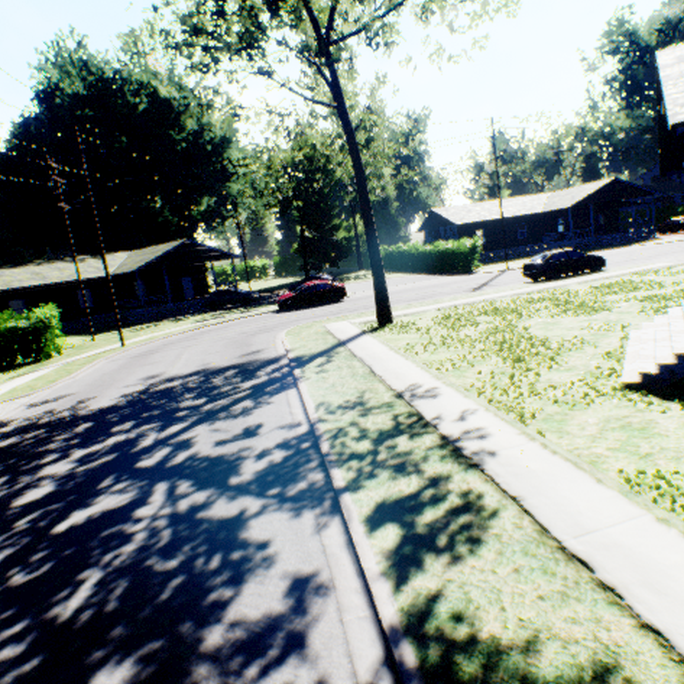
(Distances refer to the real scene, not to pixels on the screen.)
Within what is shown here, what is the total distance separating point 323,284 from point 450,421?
80.7 ft

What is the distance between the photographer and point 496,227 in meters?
49.0

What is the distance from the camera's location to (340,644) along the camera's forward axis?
4.54 m

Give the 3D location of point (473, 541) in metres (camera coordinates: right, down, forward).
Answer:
(1.52, 2.26, 5.40)

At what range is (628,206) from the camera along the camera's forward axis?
5175cm

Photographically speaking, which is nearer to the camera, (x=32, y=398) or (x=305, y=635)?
(x=305, y=635)

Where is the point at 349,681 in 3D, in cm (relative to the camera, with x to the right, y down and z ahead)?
(8, 286, 415)

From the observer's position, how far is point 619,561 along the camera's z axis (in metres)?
4.71

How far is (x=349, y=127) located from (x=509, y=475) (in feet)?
52.9

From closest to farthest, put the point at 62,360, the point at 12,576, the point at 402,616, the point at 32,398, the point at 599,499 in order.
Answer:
1. the point at 402,616
2. the point at 599,499
3. the point at 12,576
4. the point at 32,398
5. the point at 62,360

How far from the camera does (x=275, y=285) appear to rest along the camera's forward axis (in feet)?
219

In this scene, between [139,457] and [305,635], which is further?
[139,457]

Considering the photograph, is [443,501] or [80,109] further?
[80,109]

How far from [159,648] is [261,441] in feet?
16.2

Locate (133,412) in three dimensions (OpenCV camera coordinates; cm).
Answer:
(-575, 192, 1331)

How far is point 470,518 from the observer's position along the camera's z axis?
5.82 metres

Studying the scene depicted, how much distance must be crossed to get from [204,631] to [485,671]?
2797 millimetres

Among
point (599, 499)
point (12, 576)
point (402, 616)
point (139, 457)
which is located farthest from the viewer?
point (139, 457)

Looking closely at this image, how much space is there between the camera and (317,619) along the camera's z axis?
4.87m

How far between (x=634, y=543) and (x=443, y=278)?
112ft

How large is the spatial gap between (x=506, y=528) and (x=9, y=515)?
317 inches

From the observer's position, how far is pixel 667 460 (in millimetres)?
6468

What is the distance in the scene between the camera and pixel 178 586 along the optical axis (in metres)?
5.75
